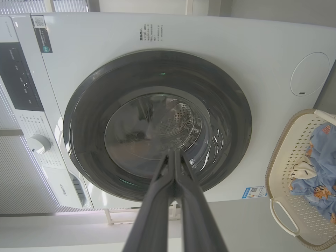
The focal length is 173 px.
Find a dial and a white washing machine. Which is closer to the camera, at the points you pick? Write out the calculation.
Dial: at (38, 144), depth: about 45.6 cm
White washing machine: at (261, 45), depth: about 38.0 cm
Comparison: 38.0 < 45.6
Answer: white washing machine
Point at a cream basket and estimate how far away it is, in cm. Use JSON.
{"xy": [282, 168], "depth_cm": 50.7}
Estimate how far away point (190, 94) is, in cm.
39.8
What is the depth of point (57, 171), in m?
0.530
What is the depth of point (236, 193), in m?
0.656
